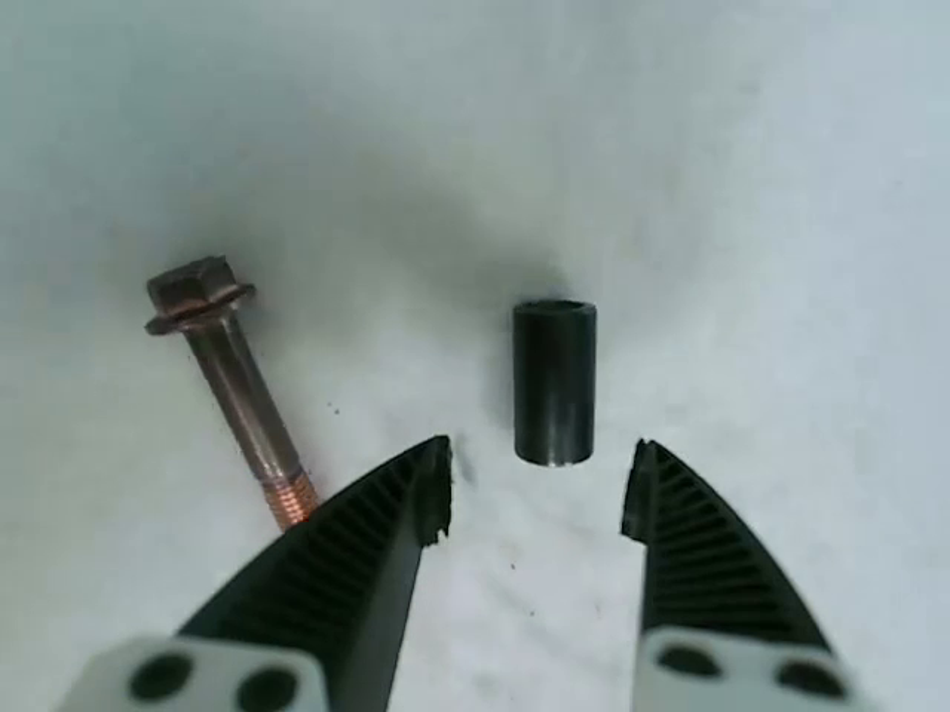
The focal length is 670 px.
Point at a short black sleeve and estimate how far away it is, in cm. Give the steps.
Location: (552, 380)
Endpoints: (553, 300), (553, 466)
Size in pixels = 466 - 300 = 166 px
True size: about 3.5 cm
Distance from the camera = focal length * true size / size in pixels = 670 * 3.5 / 166 = 14.1 cm
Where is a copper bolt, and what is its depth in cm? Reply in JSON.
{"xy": [232, 389], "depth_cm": 12.7}
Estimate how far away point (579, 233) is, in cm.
14.7
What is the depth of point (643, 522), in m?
0.110
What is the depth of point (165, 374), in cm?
13.3
